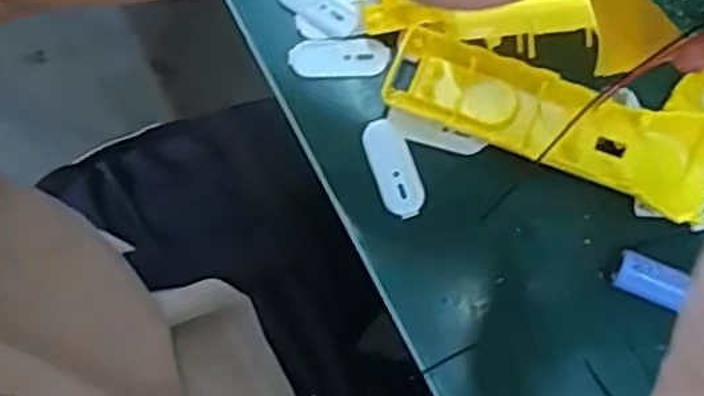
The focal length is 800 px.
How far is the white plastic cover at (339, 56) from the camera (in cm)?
41.1
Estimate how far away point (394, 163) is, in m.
0.394
